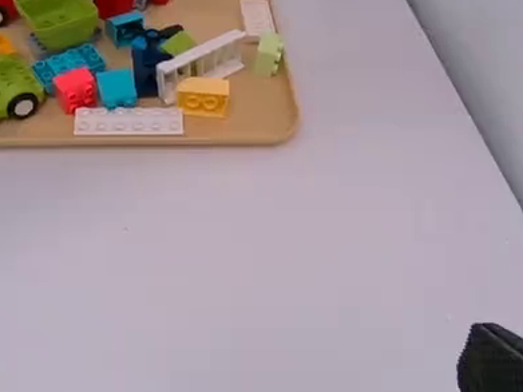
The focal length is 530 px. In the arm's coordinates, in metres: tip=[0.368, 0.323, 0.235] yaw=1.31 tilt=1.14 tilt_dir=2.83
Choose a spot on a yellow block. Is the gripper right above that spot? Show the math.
Yellow block: pixel (202, 96)
Where the gripper would land: below the picture
Gap right in the picture ≈ 0.015 m
Gap up in the picture ≈ 0.320 m
Picture right, in the arm's axes = (cos(yaw), sin(yaw)) = (cos(1.31), sin(1.31)) = (0.258, 0.966)
Picture up, in the arm's axes = (-sin(yaw), cos(yaw)) = (-0.966, 0.258)
Move = gap right × picture right + gap up × picture up = 0.015 × (0.258, 0.966) + 0.320 × (-0.966, 0.258) = (-0.305, 0.097) m
Target = tip + move = (0.368, 0.323) + (-0.305, 0.097) = (0.063, 0.420) m
Length of the move = √((-0.305)² + 0.097²) = 0.320 m
Lined up (within 0.02 m)? 0.320 ≥ 0.02, so no
